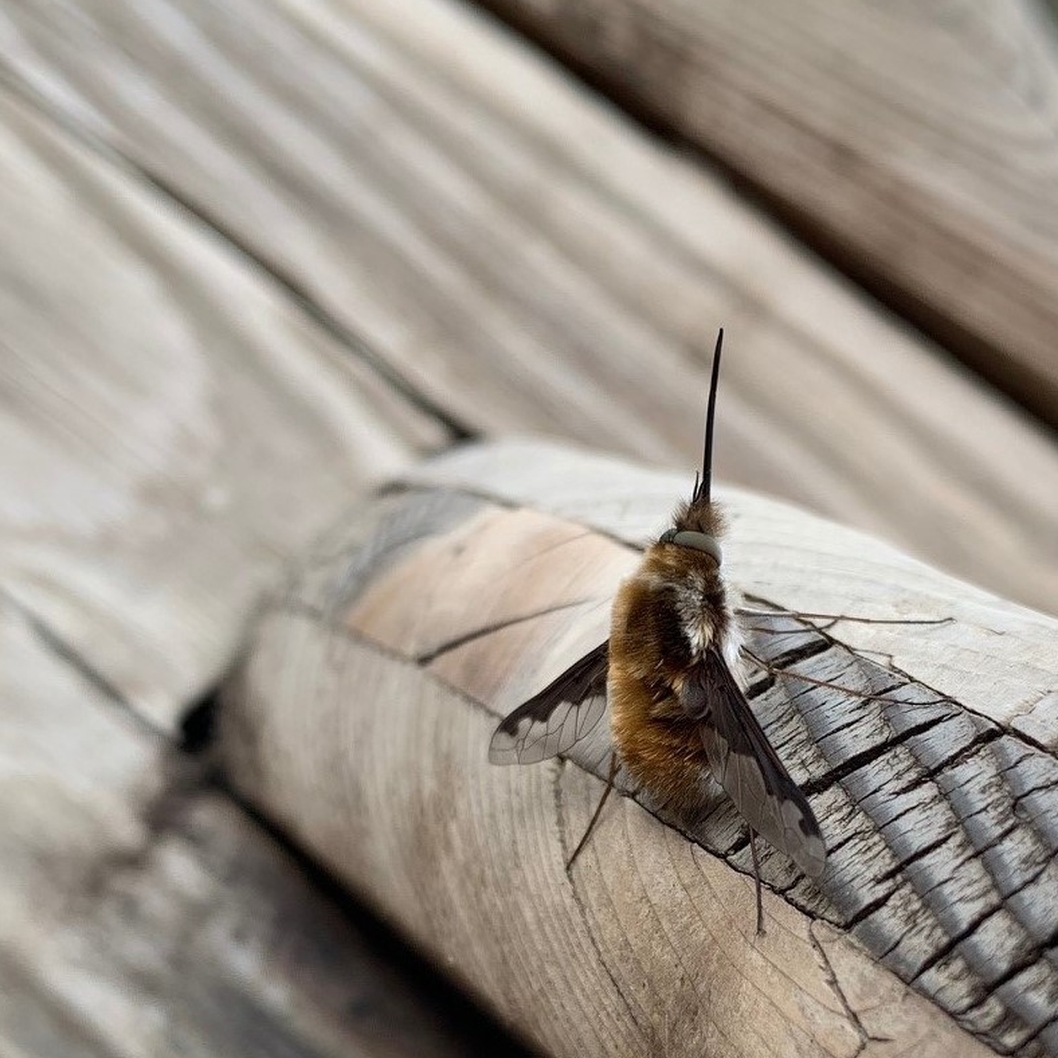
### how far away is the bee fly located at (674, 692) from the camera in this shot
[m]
Looks like 0.063 m.

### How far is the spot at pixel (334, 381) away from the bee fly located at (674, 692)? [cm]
Roughly 3.2 cm.

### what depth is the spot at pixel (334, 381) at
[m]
0.087 m.

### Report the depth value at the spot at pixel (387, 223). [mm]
Close to 91 mm.

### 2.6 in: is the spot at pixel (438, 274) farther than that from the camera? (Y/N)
Y.

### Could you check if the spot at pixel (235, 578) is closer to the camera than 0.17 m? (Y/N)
Y.

